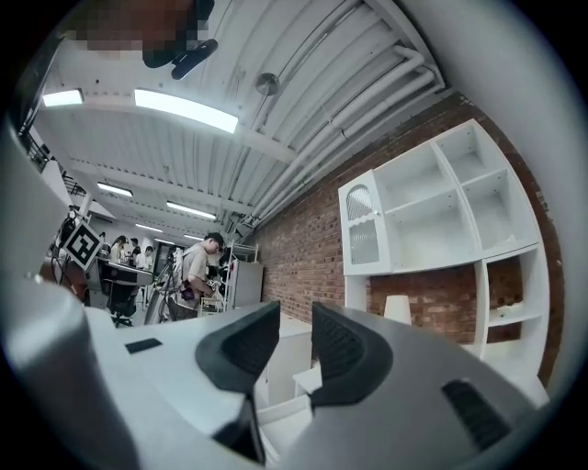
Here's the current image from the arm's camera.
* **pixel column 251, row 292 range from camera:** 2.43 meters
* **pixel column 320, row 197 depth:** 1.76 meters
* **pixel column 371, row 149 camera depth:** 1.19 meters
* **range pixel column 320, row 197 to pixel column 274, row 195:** 1.01 meters
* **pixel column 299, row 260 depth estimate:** 1.82 meters
